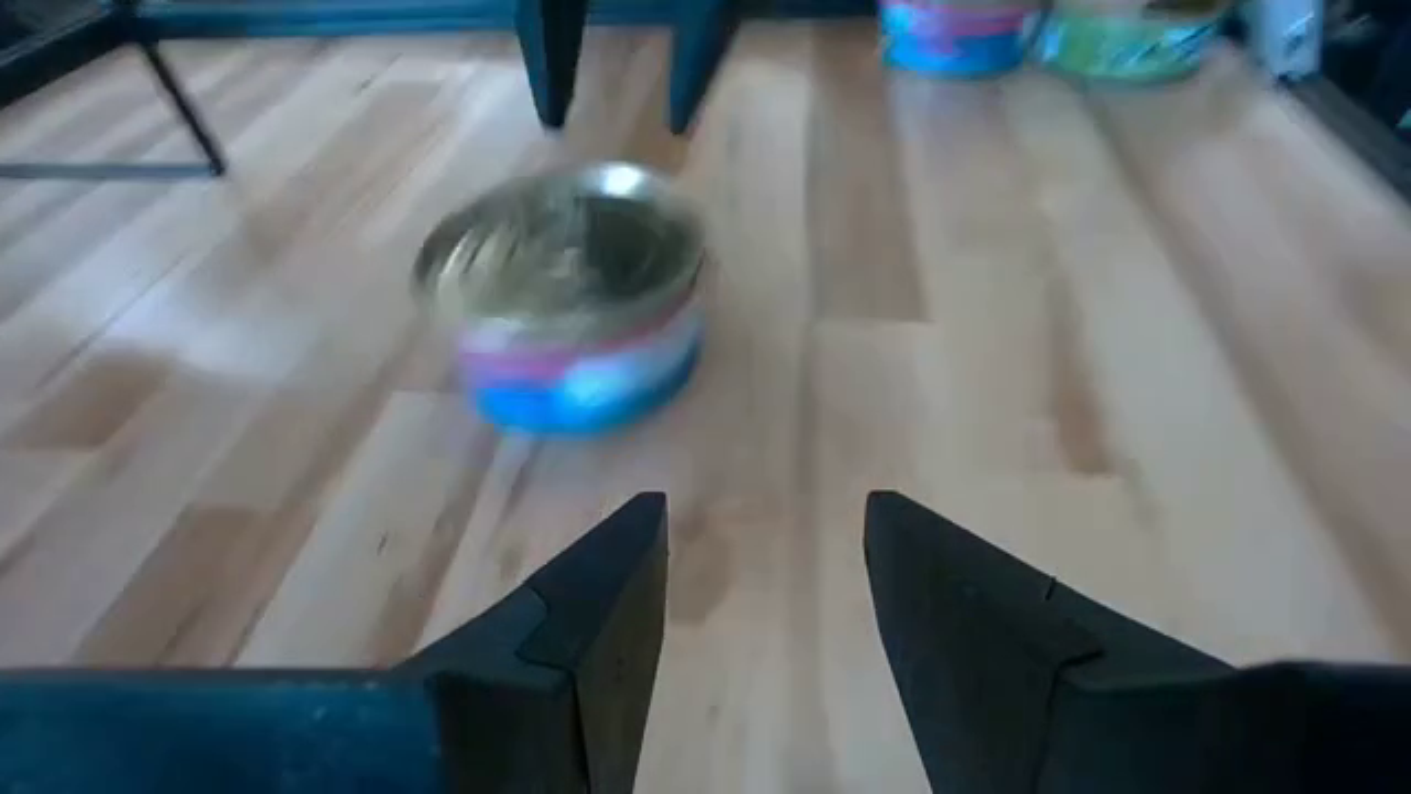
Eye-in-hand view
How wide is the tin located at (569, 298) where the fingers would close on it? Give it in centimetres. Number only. 7.8
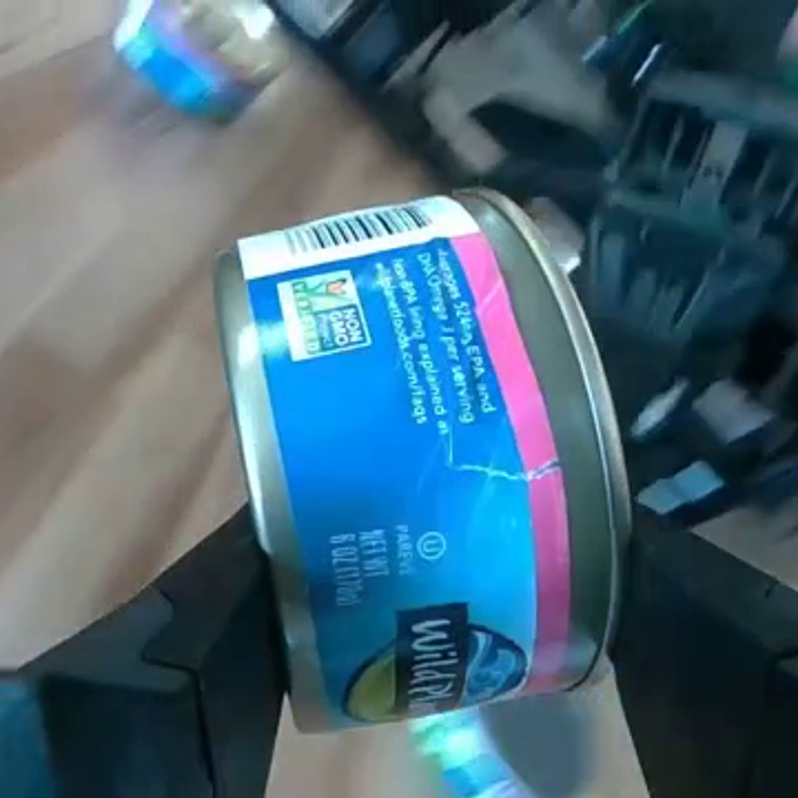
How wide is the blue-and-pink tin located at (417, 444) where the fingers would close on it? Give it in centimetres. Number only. 4.5
